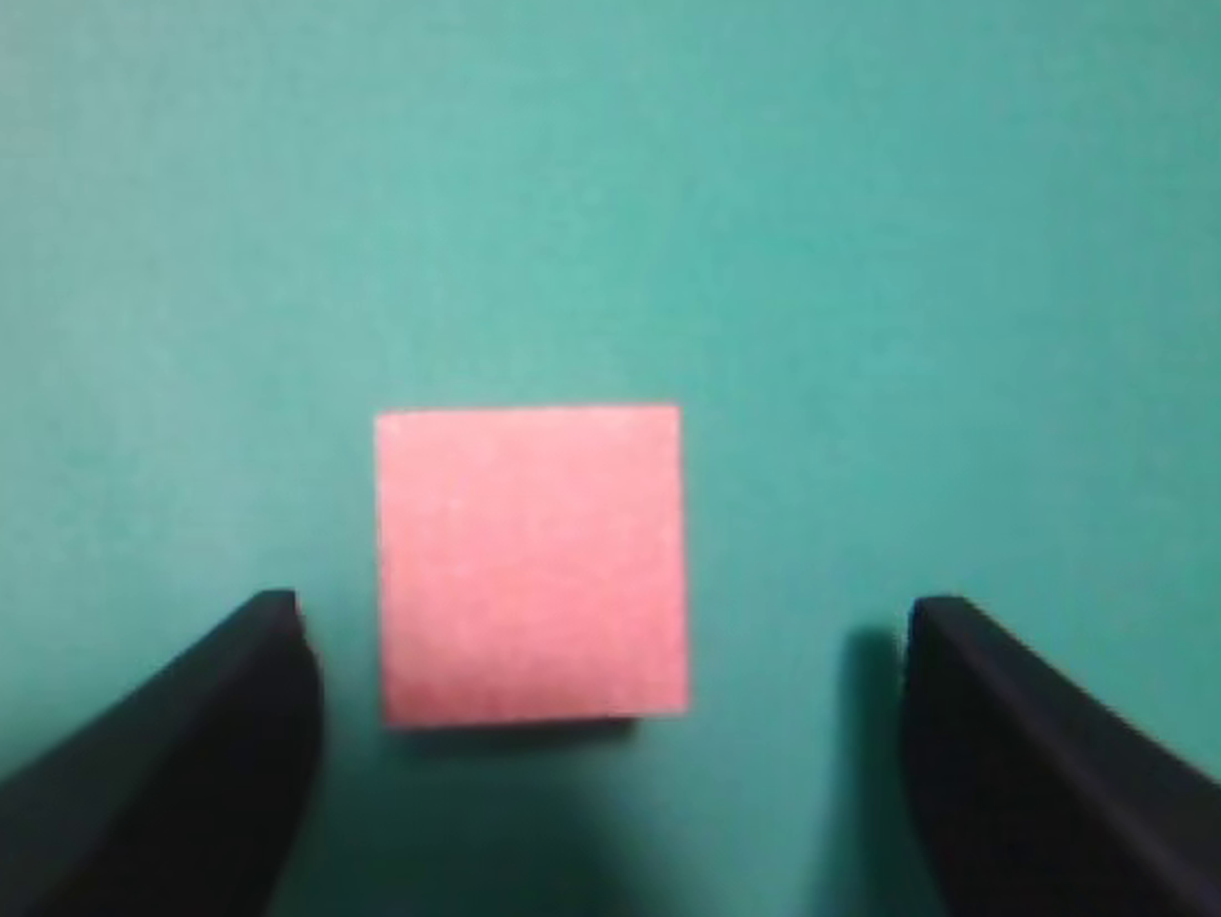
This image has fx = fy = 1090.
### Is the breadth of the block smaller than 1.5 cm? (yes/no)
no

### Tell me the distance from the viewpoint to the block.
Looks like 10.7 cm.

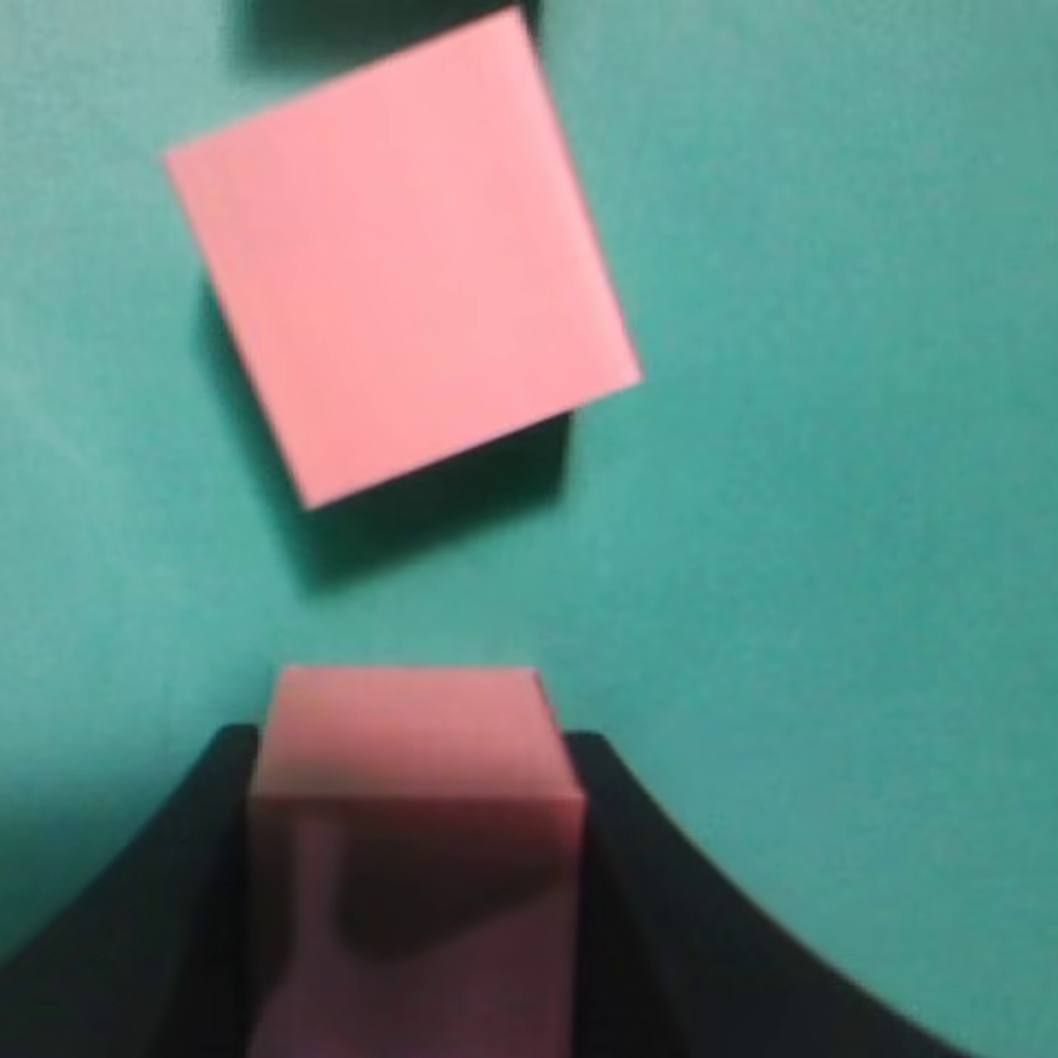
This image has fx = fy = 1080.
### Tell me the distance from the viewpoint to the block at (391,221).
Looks like 8.5 cm.

